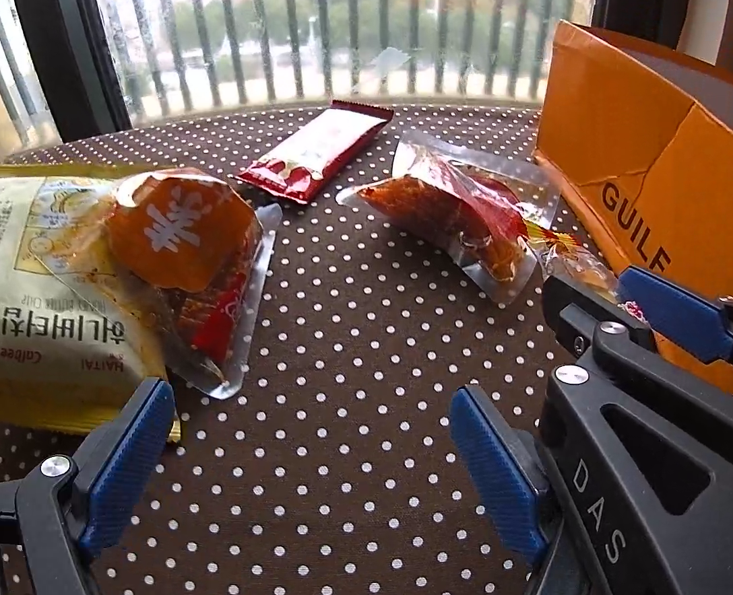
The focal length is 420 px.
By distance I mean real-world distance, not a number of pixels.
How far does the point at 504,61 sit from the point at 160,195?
529mm

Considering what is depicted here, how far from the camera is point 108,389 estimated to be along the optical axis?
0.143 m

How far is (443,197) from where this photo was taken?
21.1cm

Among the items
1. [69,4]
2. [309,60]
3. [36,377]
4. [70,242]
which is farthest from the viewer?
[309,60]

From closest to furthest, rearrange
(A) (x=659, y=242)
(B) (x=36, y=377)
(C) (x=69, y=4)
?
1. (B) (x=36, y=377)
2. (A) (x=659, y=242)
3. (C) (x=69, y=4)

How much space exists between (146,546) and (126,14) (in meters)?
0.562

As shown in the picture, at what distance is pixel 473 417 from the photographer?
0.098 m

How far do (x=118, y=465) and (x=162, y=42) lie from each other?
54.5cm

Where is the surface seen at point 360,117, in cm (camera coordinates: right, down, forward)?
(-0.2, -14.1, 30.8)

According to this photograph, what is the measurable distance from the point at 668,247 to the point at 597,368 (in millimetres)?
141

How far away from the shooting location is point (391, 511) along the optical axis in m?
0.141

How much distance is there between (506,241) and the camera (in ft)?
0.697

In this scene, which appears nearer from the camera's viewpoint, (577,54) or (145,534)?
(145,534)

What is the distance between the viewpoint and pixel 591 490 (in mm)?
57

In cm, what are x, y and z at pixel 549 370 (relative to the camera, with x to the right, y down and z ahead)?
(8.6, 3.5, 18.1)

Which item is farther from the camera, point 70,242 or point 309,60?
point 309,60

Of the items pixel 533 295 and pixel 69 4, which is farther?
pixel 69 4

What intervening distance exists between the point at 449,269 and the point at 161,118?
1.640 ft

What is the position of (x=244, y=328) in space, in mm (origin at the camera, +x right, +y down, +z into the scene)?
(-57, 15, 190)

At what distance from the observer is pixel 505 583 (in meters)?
0.122

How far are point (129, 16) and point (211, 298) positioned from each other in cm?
46.7

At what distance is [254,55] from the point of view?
1.525ft

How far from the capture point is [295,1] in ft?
1.366
